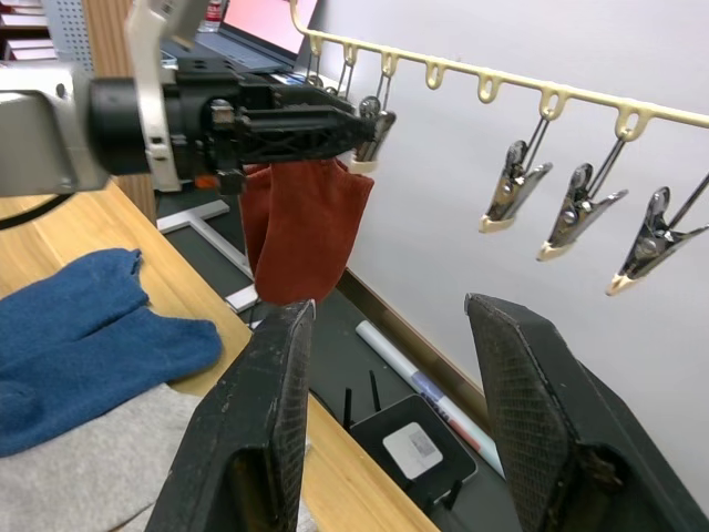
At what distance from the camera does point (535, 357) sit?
0.070 metres

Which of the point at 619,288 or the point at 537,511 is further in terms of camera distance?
the point at 619,288

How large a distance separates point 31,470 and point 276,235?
8.79 inches

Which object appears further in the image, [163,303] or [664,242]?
[163,303]

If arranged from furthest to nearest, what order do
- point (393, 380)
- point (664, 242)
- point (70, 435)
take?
point (393, 380) → point (70, 435) → point (664, 242)

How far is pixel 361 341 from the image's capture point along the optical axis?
120.2cm

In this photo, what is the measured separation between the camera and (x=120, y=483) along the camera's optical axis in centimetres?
27.4

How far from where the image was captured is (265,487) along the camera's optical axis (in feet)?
0.205

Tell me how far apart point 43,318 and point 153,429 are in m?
0.151

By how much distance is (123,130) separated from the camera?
210mm

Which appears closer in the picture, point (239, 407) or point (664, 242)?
point (239, 407)

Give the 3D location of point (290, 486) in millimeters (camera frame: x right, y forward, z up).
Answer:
(-11, 70, -37)

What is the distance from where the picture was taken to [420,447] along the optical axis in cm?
97.2

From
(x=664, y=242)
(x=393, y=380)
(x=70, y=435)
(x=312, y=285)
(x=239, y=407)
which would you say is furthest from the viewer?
(x=393, y=380)

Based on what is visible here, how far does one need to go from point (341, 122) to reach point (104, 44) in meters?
0.391

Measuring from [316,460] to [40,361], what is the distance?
8.81 inches

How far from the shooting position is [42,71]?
0.622ft

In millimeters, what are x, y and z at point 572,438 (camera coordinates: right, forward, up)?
(30, 59, -24)

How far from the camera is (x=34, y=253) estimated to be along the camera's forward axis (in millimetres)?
429

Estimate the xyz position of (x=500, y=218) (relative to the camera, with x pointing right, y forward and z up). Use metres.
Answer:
(0.081, 0.245, 0.024)

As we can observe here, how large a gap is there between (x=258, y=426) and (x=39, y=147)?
19.9 centimetres

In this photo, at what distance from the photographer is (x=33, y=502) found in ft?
0.845

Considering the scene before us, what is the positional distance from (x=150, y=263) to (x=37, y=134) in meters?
0.273
